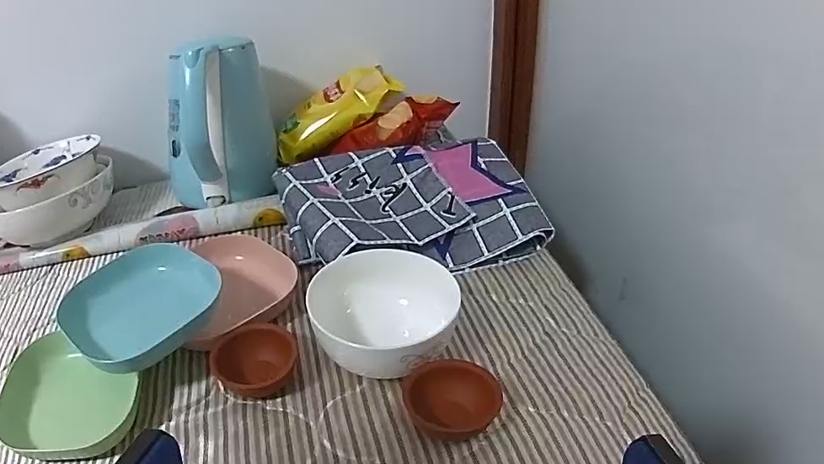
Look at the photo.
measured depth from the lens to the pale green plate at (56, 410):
14.4 in
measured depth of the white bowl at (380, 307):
17.6 in
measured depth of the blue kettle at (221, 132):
21.7 in
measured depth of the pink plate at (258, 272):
20.2 in
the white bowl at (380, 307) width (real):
4.6 in
